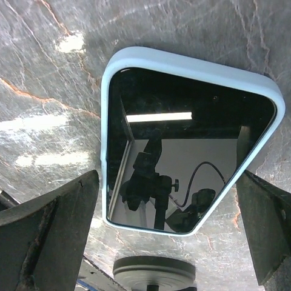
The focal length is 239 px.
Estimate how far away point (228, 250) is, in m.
0.26
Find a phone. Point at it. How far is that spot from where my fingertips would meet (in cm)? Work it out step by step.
Where the fingertips would meet: pixel (167, 176), depth ≈ 14.9 cm
Phone: pixel (184, 145), depth ≈ 11.8 cm
Ahead = object depth - fingertip depth = 11.8 - 14.9 = -3.1 cm
Right of the fingertips ≈ 0.9 cm
Down from the fingertips ≈ -1.9 cm
Straight-line distance = sqrt(ahead^2 + right^2 + down^2) = sqrt((-3.1)^2 + 0.9^2 + (-1.9)^2) = 3.7 cm
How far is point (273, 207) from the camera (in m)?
0.10
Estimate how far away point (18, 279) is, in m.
0.07
